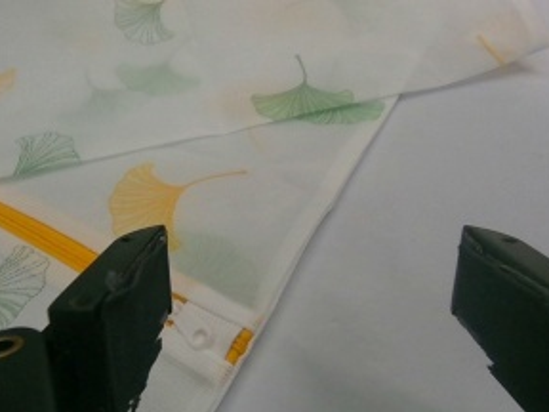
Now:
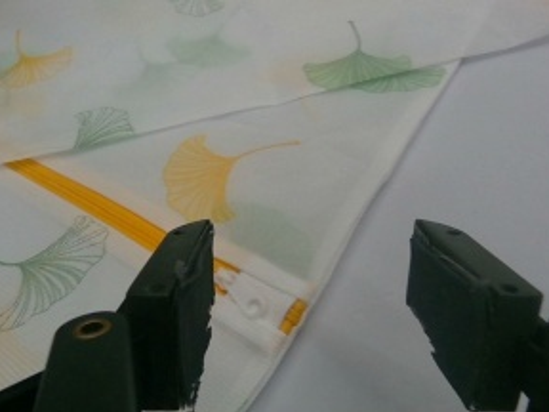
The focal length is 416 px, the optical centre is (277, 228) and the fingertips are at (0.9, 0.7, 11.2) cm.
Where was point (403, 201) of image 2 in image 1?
[347, 229]
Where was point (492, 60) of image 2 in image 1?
[427, 96]
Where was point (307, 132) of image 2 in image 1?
[255, 162]
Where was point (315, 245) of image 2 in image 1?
[261, 274]
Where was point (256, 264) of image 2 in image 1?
[202, 293]
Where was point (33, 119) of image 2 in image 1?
out of view
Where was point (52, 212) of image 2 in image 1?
out of view
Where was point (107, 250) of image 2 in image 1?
[48, 282]
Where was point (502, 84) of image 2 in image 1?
[436, 119]
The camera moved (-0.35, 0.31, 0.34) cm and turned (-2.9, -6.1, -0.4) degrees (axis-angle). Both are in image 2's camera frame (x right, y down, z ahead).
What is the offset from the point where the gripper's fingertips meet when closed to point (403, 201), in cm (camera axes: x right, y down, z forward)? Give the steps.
Match in image 1: (347, 229)
Lens distortion: small, but the parallax is too slight for a reliable depth
Estimated depth ≈ 16.9 cm
Right of the camera = (x - centre x) · depth / focal length = (403 - 277) · 16.9 / 416 = 5.1 cm
Down from the camera = (y - centre y) · depth / focal length = (201 - 228) · 16.9 / 416 = -1.1 cm
From the fingertips = (right, down, depth) - fingertips = (5.1, -1.1, 16.9) - (0.9, 0.7, 11.2) = (4.2, -1.8, 5.7) cm
Between the fingers? no
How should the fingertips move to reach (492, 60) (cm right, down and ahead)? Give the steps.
Match in image 1: (427, 96)
Lens distortion: small
Without the rotation = (427, 96) rotated by (2.9, 6.1, 0.4) degrees = (484, 67)
Shift in x = 484 - 492 = -8 px, too small to triangulate
Estimated depth ≈ 21.5 cm
Right of the camera = (x - centre x) · depth / focal length = (492 - 277) · 21.5 / 416 = 11.1 cm
Down from the camera = (y - centre y) · depth / focal length = (60 - 228) · 21.5 / 416 = -8.7 cm
From the fingertips = (right, down, depth) - fingertips = (11.1, -8.7, 21.5) - (0.9, 0.7, 11.2) = (10.2, -9.4, 10.3) cm
Between the fingers? no
